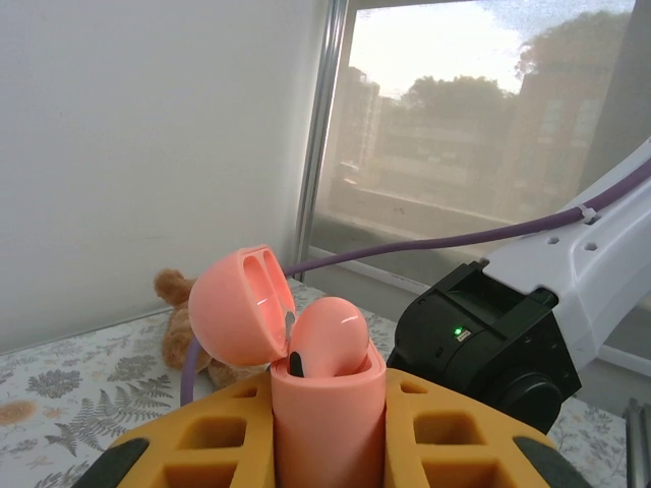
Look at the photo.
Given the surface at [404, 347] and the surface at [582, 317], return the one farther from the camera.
the surface at [404, 347]
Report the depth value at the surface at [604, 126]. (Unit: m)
~0.689 metres
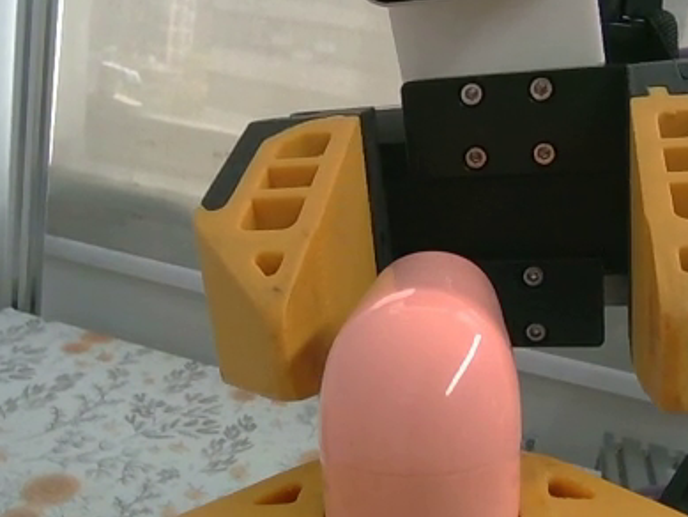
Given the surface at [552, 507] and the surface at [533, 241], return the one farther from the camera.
the surface at [533, 241]
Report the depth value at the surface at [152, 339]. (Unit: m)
~0.935 metres
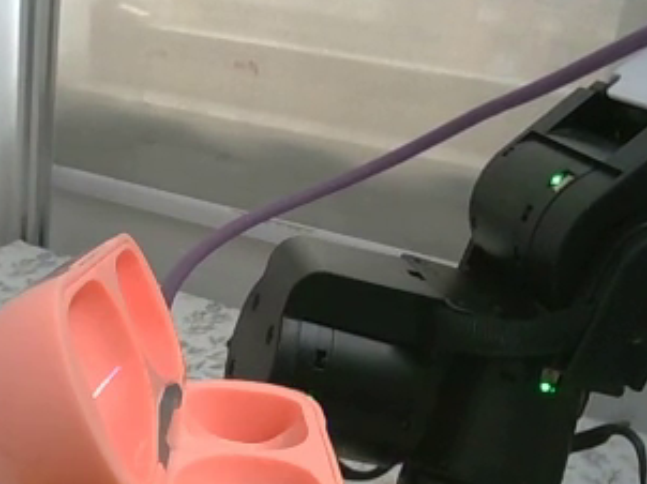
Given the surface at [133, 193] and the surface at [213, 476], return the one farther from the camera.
the surface at [133, 193]
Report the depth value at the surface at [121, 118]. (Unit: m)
~0.943 metres
